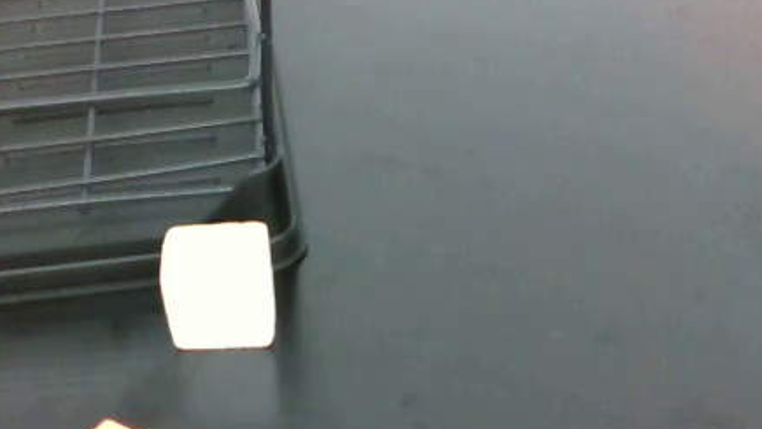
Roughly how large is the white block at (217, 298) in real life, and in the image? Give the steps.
Physical size ≈ 4.3 cm
Endpoints: (214, 225), (220, 349)
Size in pixels = sqrt((220 - 214)^2 + (349 - 225)^2) = 124 px
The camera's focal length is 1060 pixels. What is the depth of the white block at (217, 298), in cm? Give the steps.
Depth = focal length * physical size / size in pixels = 1060 * 4.3 / 124 = 36.8 cm
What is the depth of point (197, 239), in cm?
36.2
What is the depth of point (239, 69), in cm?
50.0
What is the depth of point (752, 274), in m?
0.375
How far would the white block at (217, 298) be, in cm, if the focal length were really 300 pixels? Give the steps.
Depth = focal length * physical size / size in pixels = 300 * 4.3 / 124 = 10.4 cm
